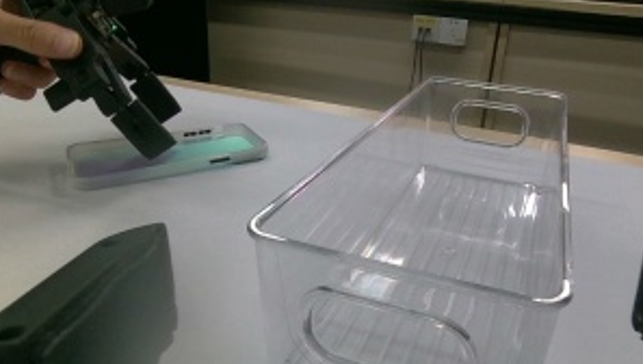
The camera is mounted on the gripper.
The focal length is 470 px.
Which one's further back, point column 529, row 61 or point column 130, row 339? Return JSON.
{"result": "point column 529, row 61"}
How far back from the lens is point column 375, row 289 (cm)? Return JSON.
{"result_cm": 14.1}
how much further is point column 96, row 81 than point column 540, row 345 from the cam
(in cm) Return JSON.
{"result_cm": 18.5}
